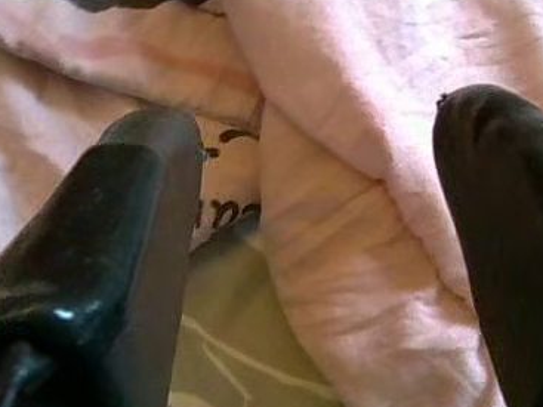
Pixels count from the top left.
The distance between the lens and point [394, 338] is 0.166 meters.
Point [234, 369] sits 0.204 meters from the camera.
Between point [309, 369] and point [542, 144], the nearer to the camera turns out to be point [542, 144].
Along the camera's viewing axis, point [301, 5] is 0.182 meters out.
From where the picture was taken, point [330, 148] is about 0.176 meters away.
Point [253, 15] lies at roughly 0.190 meters from the camera.
